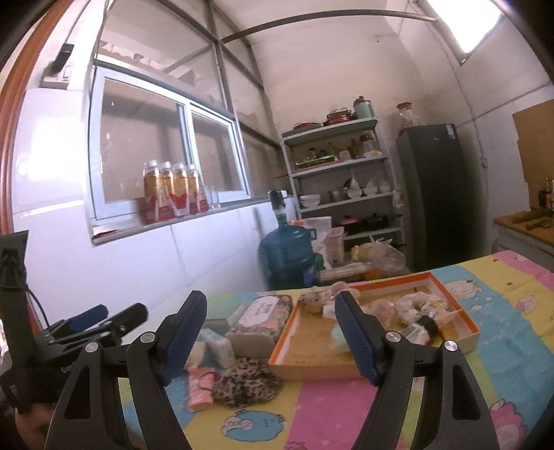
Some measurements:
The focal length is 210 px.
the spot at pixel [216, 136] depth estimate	43.5 inches
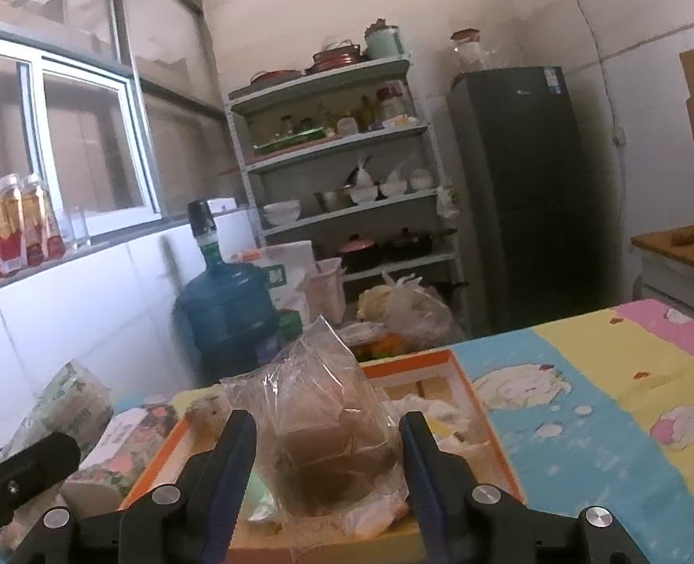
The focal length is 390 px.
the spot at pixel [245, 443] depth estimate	3.9 inches
